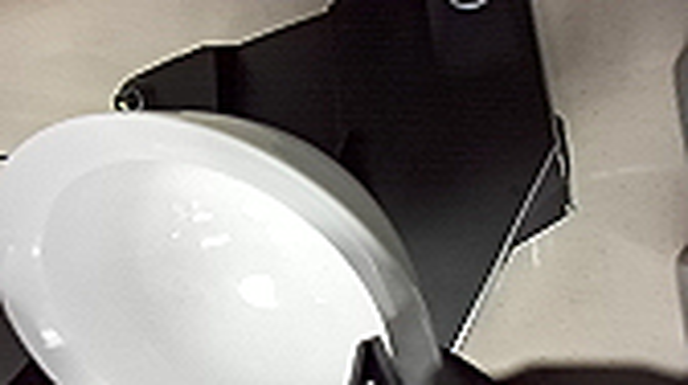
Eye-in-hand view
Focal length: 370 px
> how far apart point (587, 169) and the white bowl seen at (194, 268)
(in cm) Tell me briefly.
Between point (587, 169) and the white bowl seen at (194, 268), the distance is 64.7 cm.
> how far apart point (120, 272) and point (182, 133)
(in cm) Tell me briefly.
Between point (120, 272) and point (182, 133), the distance is 9.1 cm.
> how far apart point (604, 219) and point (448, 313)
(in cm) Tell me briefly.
Between point (604, 219) and point (448, 313), the distance is 40.1 cm.
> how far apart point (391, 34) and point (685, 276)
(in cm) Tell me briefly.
Between point (391, 34) and point (685, 276), the distance is 58.2 cm.
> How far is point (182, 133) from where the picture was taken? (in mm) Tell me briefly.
Relative to the camera, point (182, 133) sits at a depth of 134 mm.
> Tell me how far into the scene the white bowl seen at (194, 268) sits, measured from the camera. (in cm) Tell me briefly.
The z-distance from the camera to the white bowl seen at (194, 268) is 18.1 cm.
